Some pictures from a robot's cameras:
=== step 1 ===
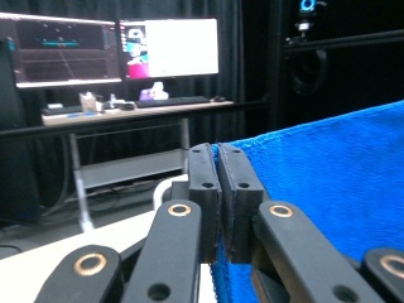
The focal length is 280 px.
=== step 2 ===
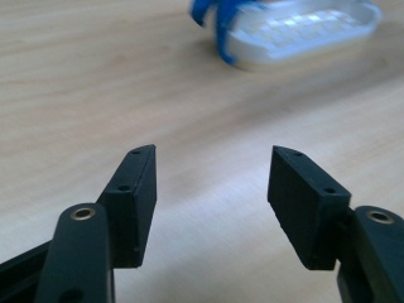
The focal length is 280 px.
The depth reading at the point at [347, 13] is 0.29 meters.
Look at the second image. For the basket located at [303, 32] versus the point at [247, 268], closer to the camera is the point at [247, 268].
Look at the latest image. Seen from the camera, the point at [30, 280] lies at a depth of 0.06 meters.
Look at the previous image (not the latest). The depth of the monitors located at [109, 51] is 1.59 meters.
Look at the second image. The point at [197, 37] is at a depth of 0.27 meters.
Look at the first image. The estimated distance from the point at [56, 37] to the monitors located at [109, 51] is 0.29 meters.
